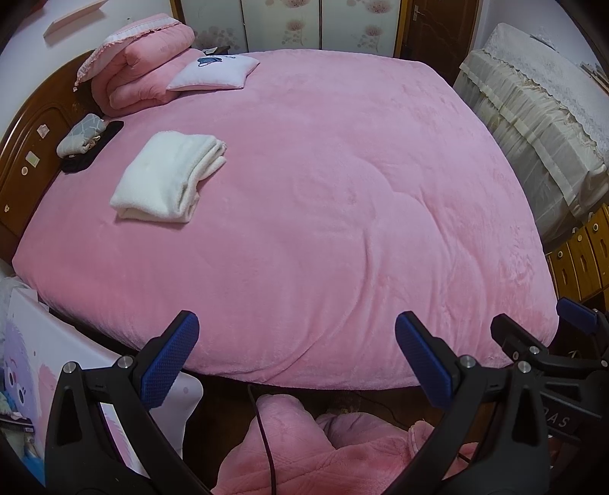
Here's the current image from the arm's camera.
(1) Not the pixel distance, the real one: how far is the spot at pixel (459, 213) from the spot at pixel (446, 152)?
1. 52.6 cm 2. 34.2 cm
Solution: 2
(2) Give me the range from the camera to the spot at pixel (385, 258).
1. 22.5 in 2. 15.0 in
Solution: 1
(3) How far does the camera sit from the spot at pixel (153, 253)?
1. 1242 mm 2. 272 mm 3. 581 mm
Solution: 3
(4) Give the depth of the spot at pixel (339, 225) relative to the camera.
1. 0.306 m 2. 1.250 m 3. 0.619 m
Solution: 3
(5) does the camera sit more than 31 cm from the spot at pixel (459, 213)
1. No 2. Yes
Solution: 2
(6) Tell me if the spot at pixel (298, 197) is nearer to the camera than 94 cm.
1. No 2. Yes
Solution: 2
